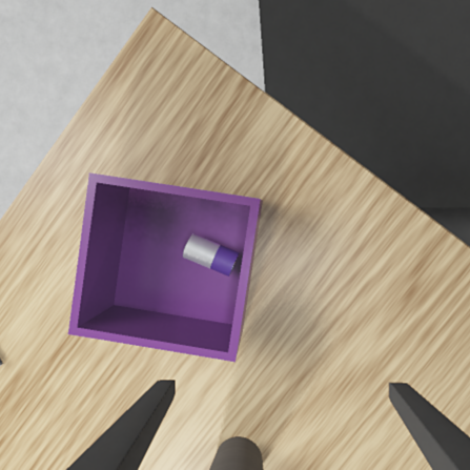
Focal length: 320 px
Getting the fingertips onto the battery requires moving 6.2 centimeters to the left, 2.8 centimeters up and 18.8 centimeters forward.
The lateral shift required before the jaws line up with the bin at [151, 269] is 12.9 centimeters to the left.
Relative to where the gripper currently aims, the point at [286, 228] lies 1.3 centimeters to the right and 5.2 centimeters up.
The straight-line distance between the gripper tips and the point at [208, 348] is 17.1 centimeters.
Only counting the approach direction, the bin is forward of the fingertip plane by 21.5 centimeters.
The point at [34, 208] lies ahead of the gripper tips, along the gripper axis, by 21.7 centimeters.
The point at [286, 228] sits 33.5 centimeters from the camera.
